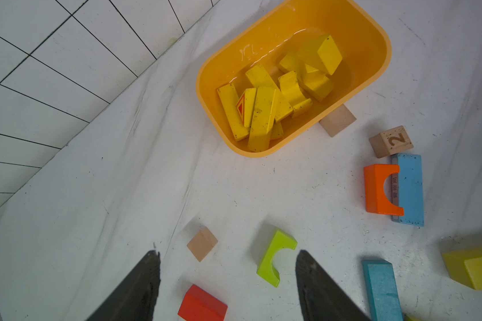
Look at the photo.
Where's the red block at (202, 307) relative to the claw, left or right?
left
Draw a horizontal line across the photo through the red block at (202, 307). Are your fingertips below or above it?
above
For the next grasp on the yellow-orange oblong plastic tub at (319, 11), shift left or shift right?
right
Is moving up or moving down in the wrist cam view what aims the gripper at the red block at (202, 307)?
down
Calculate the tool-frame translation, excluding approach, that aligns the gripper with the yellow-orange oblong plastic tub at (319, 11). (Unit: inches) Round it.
6 in right and 5 in up
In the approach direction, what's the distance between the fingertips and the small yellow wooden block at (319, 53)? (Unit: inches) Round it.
8 in
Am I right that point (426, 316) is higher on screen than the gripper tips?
no
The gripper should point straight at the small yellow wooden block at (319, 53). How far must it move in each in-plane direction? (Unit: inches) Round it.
5 in right and 3 in up
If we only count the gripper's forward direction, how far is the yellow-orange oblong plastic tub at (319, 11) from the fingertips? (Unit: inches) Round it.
12 in
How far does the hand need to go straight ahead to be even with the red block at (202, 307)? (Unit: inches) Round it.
3 in
